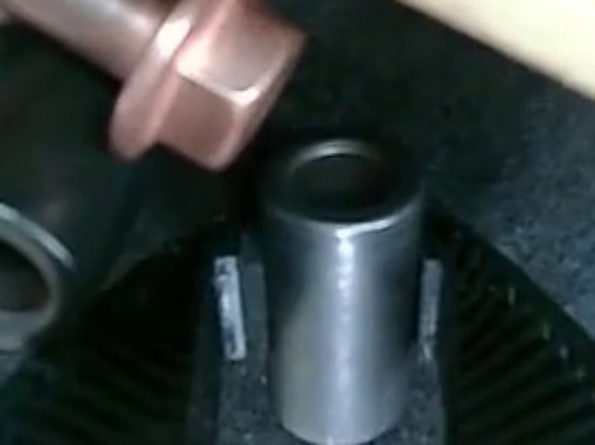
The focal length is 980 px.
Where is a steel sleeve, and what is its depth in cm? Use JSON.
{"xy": [345, 338], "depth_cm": 12.1}
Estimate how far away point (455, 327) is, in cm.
10.9
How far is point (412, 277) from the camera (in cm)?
12.3
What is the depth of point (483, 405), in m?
0.097
